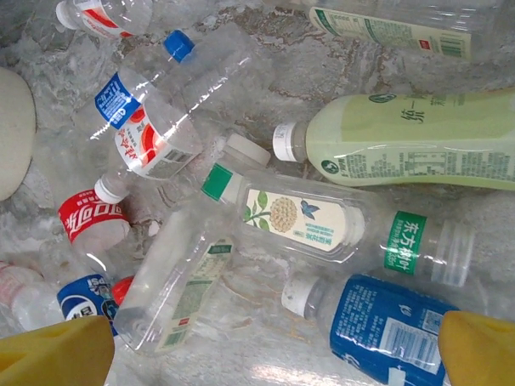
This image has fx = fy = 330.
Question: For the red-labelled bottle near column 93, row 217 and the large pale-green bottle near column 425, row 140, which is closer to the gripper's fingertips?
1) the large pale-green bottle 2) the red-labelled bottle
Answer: 1) the large pale-green bottle

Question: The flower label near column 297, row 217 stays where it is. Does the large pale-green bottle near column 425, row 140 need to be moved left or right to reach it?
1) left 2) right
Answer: 1) left

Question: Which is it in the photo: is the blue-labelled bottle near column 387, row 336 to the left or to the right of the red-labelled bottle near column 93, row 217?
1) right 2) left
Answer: 1) right

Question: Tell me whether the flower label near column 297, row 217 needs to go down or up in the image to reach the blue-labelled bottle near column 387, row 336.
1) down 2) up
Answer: 1) down

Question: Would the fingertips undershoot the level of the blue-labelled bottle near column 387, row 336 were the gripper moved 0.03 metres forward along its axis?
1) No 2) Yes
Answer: 2) Yes

